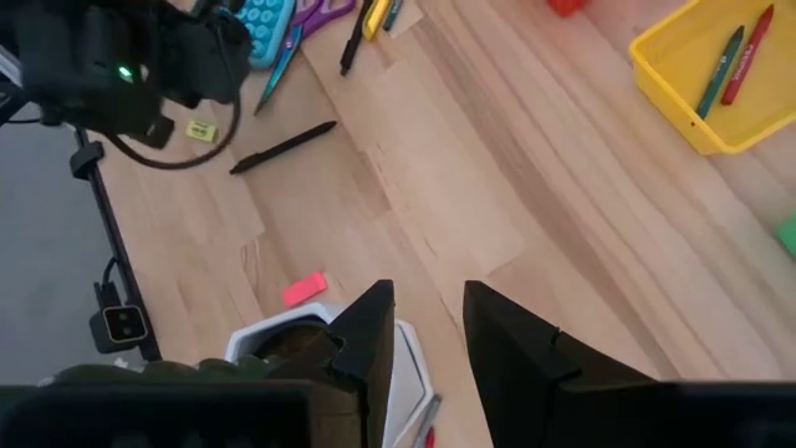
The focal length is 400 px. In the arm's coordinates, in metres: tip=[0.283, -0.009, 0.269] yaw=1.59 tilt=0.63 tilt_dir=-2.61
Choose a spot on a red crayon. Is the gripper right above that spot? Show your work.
Red crayon: at (764, 23)
Where the gripper would land: (508, 299)
Gap right in the picture ≈ 0.214 m
Gap up in the picture ≈ 0.224 m
Picture right, in the arm's axes = (cos(yaw), sin(yaw)) = (cos(1.59), sin(1.59)) = (-0.019, 1.000)
Picture up, in the arm's axes = (-sin(yaw), cos(yaw)) = (-1.000, -0.019)
Move = gap right · picture right + gap up · picture up = 0.214 · (-0.019, 1.000) + 0.224 · (-1.000, -0.019) = (-0.228, 0.210) m
New position = tip + move = (0.283, -0.009) + (-0.228, 0.210) = (0.055, 0.201) m
Distance to move = √((-0.228)² + 0.210²) = 0.310 m
Lined up (within 0.02 m)? 0.310 ≥ 0.02, so no
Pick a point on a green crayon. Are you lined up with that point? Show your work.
Green crayon: at (723, 69)
Where the gripper would land: (508, 299)
Gap right in the picture ≈ 0.183 m
Gap up in the picture ≈ 0.190 m
Picture right, in the arm's axes = (cos(yaw), sin(yaw)) = (cos(1.59), sin(1.59)) = (-0.019, 1.000)
Picture up, in the arm's axes = (-sin(yaw), cos(yaw)) = (-1.000, -0.019)
Move = gap right · picture right + gap up · picture up = 0.183 · (-0.019, 1.000) + 0.190 · (-1.000, -0.019) = (-0.193, 0.179) m
New position = tip + move = (0.283, -0.009) + (-0.193, 0.179) = (0.090, 0.170) m
Distance to move = √((-0.193)² + 0.179²) = 0.263 m
Lined up (within 0.02 m)? 0.263 ≥ 0.02, so no
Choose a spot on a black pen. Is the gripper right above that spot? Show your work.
Black pen: at (255, 159)
Where the gripper would land: (508, 299)
Gap right in the picture ≈ -0.276 m
Gap up in the picture ≈ 0.158 m
Picture right, in the arm's axes = (cos(yaw), sin(yaw)) = (cos(1.59), sin(1.59)) = (-0.019, 1.000)
Picture up, in the arm's axes = (-sin(yaw), cos(yaw)) = (-1.000, -0.019)
Move = gap right · picture right + gap up · picture up = -0.276 · (-0.019, 1.000) + 0.158 · (-1.000, -0.019) = (-0.153, -0.279) m
New position = tip + move = (0.283, -0.009) + (-0.153, -0.279) = (0.130, -0.288) m
Distance to move = √((-0.153)² + (-0.279)²) = 0.318 m
Lined up (within 0.02 m)? 0.318 ≥ 0.02, so no
